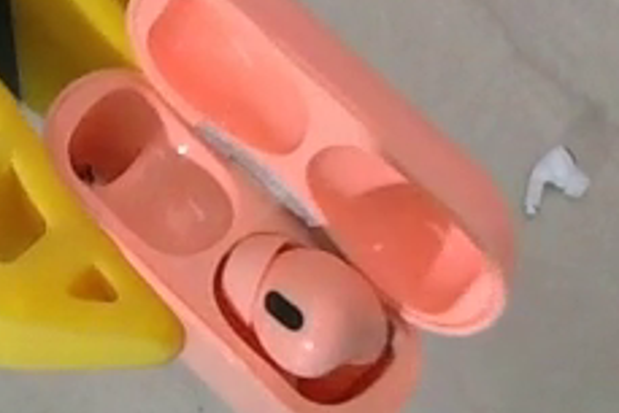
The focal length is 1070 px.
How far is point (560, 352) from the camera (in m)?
0.413
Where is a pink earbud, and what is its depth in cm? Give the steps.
Position in the image: (306, 306)
Endpoints: (257, 235), (351, 364)
Apparent size = √((351 − 257)² + (364 − 235)²) = 160 px
Physical size ≈ 2.0 cm
Distance from the camera = focal length × physical size / apparent size = 1070 × 2.0 / 160 = 13.4 cm
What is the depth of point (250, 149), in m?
0.140
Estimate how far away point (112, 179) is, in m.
0.147
